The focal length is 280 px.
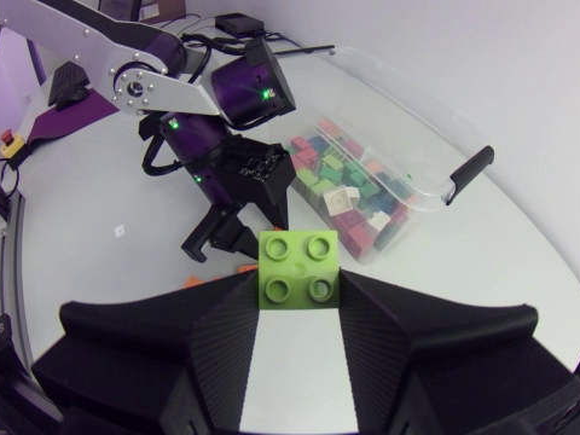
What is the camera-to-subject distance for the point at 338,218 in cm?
34.0

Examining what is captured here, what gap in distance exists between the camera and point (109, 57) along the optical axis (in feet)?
0.528

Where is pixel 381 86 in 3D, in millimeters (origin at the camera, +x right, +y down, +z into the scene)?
(135, -195, 361)

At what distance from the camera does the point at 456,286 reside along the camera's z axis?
333 mm

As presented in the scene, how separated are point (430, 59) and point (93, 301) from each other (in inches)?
30.21

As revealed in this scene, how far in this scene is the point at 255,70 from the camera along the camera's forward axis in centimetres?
18.9

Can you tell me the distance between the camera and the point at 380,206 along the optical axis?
0.251 meters

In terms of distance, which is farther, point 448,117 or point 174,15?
point 174,15

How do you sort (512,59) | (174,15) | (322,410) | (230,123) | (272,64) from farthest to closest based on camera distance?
(174,15), (512,59), (322,410), (230,123), (272,64)

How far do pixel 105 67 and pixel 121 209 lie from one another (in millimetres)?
261

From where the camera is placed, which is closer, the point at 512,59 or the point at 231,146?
the point at 231,146

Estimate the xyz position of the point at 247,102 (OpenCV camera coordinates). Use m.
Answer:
(-0.034, -0.090, 0.201)

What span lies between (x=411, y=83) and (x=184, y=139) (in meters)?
0.303

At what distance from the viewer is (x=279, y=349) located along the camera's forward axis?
0.281m

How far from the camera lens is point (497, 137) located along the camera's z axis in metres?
0.437

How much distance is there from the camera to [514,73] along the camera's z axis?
0.337 meters

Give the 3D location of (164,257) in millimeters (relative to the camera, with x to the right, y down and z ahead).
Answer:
(-166, 55, 337)

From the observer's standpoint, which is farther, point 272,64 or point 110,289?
point 110,289

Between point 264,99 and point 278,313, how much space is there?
0.755 feet

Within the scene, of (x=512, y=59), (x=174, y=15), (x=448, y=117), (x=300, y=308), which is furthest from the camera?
(x=174, y=15)

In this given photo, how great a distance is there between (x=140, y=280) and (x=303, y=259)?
29.9cm

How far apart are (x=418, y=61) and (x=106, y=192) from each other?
699mm

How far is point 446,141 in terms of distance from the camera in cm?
31.2
